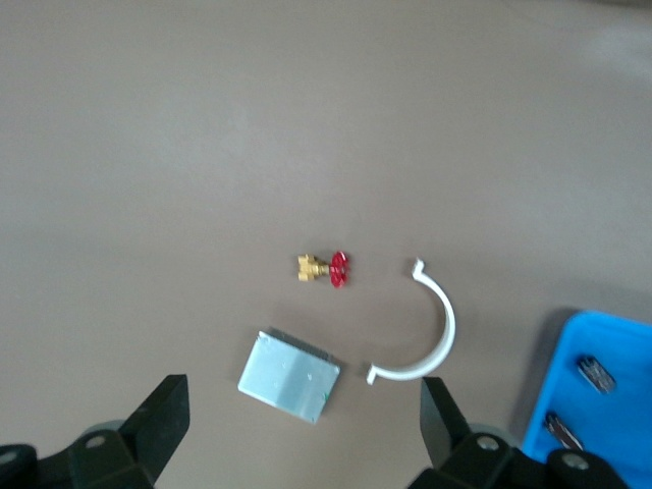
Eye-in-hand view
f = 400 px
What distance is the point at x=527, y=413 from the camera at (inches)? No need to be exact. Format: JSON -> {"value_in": 24}
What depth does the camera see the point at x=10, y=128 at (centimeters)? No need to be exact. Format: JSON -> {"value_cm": 62}
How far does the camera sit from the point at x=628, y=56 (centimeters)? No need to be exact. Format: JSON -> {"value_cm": 53}
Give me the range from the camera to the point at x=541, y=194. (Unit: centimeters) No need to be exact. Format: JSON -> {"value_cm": 56}
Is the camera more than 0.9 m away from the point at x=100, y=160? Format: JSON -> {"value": false}
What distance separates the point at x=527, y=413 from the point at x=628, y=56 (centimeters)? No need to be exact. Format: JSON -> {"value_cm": 53}
